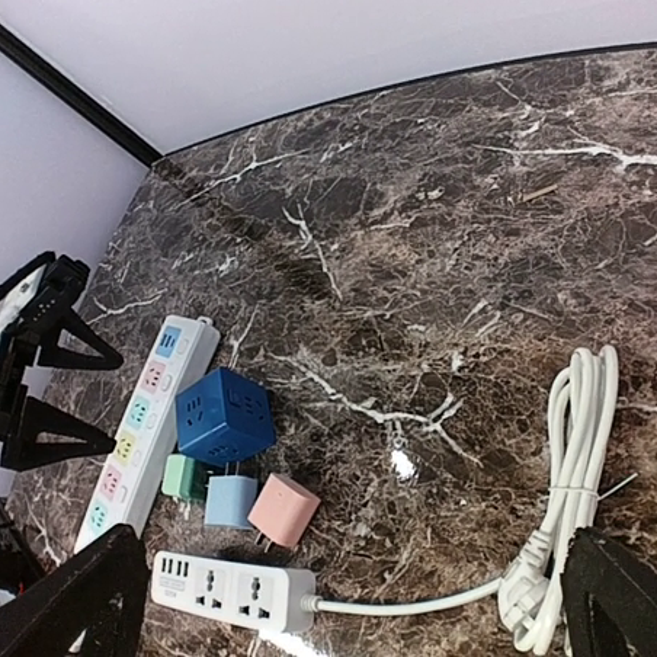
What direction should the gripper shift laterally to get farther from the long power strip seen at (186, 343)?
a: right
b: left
a: right
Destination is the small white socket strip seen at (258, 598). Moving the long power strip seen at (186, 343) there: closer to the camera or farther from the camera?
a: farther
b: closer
b: closer
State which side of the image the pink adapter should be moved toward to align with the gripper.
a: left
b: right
b: right
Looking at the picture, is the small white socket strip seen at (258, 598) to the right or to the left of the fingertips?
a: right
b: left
b: left
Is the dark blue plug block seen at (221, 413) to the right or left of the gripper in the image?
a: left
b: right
a: left
